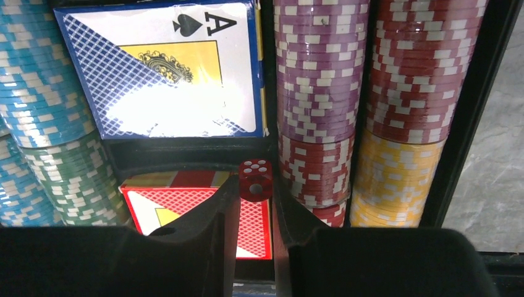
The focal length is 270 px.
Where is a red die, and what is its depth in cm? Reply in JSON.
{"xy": [255, 172], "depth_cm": 14.0}
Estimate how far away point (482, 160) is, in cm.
17.5
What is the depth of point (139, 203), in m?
0.169
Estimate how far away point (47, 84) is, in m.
0.127
